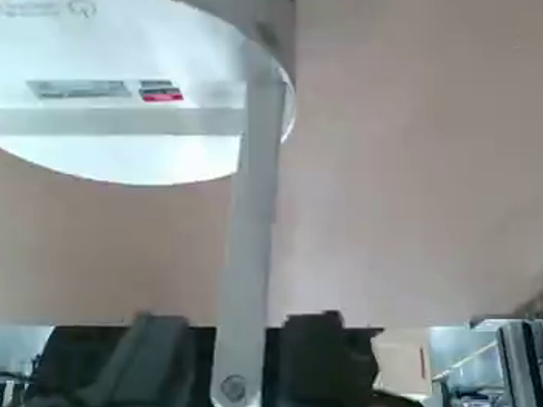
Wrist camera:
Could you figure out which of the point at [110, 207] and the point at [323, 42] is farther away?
The point at [110, 207]
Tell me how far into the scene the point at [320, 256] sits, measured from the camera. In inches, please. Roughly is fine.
Around 18 in
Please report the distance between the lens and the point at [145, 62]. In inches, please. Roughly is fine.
Around 7 in
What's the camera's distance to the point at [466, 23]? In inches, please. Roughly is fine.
Around 8 in
